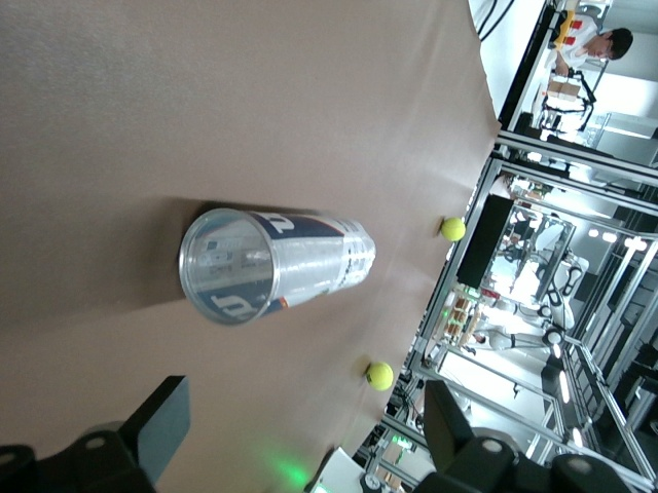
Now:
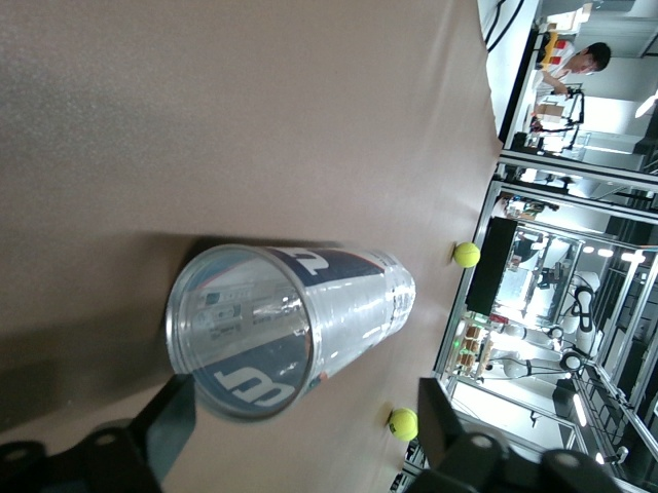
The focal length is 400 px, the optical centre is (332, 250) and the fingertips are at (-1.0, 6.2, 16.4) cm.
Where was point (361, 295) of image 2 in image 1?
[318, 251]
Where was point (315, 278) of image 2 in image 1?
[280, 235]
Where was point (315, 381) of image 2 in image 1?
[274, 305]
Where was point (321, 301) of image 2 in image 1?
[282, 252]
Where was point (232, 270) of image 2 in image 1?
[227, 226]
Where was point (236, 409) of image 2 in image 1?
[221, 317]
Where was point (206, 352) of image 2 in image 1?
[205, 281]
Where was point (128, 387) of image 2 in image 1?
[153, 298]
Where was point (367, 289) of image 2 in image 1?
[325, 247]
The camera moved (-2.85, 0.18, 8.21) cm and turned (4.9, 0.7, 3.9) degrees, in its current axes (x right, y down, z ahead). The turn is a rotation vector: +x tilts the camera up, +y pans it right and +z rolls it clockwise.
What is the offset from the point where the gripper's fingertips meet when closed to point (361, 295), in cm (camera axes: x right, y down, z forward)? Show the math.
Match in image 1: (318, 251)
Lens distortion: small
Corrected for the turn = (318, 251) rotated by (-4.9, -0.7, -3.9) degrees = (314, 286)
Parallax in x = 314 − 361 = -47 px
Pixels from centre = 314 − 332 = -18 px
Depth = (focal length × move right − pixels from centre × move ahead) / parallax = (400 × (-2.85) − (-18) × 8.21) / (-47) = (-1140 − (-147.78)) / (-47) = -992.22 / (-47) = 21.1 cm
Right of the camera = (x − centre x) × depth / focal length = (361 − 332) × 21.1 / 400 = 1.5 cm
Down from the camera = (y − centre y) × depth / focal length = (295 − 250) × 21.1 / 400 = 2.4 cm
Offset = (right, down, depth) − fingertips = (1.5, 2.4, 21.1) − (-1.0, 6.2, 16.4) = (2.5, -3.8, 4.7) cm
Between the fingers? no
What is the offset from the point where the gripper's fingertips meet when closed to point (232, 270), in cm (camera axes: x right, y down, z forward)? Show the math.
Match in image 1: (227, 226)
Lens distortion: small, but the point shifts too little to triangulate reliably
Depth by eye ≈ 19.0 cm
Right of the camera = (x − centre x) × depth / focal length = (232 − 332) × 19.0 / 400 = -4.8 cm
Down from the camera = (y − centre y) × depth / focal length = (270 − 250) × 19.0 / 400 = 0.9 cm
Offset = (right, down, depth) − fingertips = (-4.8, 0.9, 19.0) − (-1.0, 6.2, 16.4) = (-3.8, -5.3, 2.6) cm
Between the fingers? no
